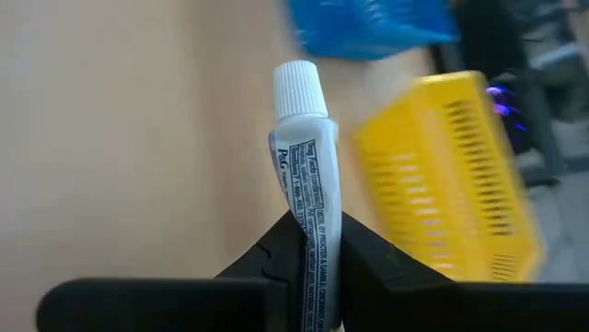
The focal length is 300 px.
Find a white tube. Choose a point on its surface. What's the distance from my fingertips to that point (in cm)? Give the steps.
Where the fingertips would meet: pixel (320, 219), depth ≈ 10.9 cm
White tube: pixel (304, 137), depth ≈ 8.7 cm
Ahead = object depth − fingertip depth = 8.7 − 10.9 = -2.2 cm
Right of the fingertips ≈ -0.7 cm
Down from the fingertips ≈ -2.7 cm
Straight-line distance = √(ahead² + right² + down²) = √((-2.2)² + (-0.7)² + (-2.7)²) = 3.6 cm
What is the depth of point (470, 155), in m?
0.25
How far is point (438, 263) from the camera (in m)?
0.18
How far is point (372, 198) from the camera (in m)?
0.21
